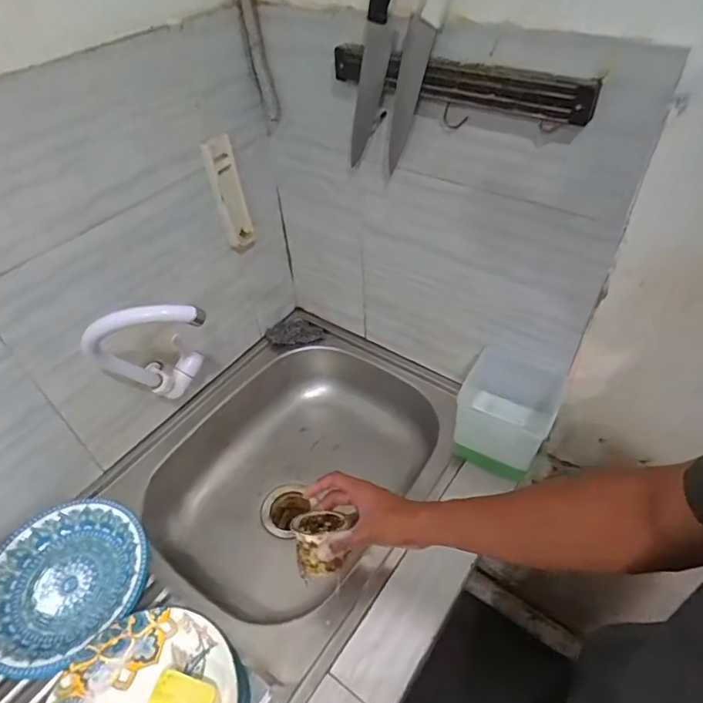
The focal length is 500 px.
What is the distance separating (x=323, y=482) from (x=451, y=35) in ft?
1.82

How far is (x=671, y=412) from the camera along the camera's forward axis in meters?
0.73

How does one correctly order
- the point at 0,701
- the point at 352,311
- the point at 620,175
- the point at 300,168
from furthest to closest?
the point at 352,311 → the point at 300,168 → the point at 0,701 → the point at 620,175

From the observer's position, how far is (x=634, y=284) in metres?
0.65

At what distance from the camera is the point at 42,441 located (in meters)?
0.72

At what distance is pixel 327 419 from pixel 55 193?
629mm

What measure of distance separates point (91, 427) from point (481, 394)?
2.198 feet

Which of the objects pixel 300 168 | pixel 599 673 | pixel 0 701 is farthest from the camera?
pixel 300 168

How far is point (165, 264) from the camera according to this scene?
2.541ft

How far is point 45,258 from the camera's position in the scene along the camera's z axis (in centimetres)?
65.5

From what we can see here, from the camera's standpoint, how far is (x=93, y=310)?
728 millimetres

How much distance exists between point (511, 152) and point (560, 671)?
1.21 m

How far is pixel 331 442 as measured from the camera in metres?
1.03

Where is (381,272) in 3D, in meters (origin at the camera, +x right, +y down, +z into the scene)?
(0.053, -0.139, 0.874)

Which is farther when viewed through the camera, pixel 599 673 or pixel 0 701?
pixel 0 701

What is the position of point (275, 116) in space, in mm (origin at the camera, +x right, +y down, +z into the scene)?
(-120, -372, 784)

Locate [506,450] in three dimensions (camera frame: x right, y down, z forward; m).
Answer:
(0.233, 0.149, 0.748)

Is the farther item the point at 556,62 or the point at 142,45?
the point at 142,45

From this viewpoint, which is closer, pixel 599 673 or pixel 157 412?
pixel 599 673

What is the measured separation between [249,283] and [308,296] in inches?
6.72

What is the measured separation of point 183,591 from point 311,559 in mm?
247

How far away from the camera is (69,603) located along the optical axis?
26.93 inches

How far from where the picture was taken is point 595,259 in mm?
654
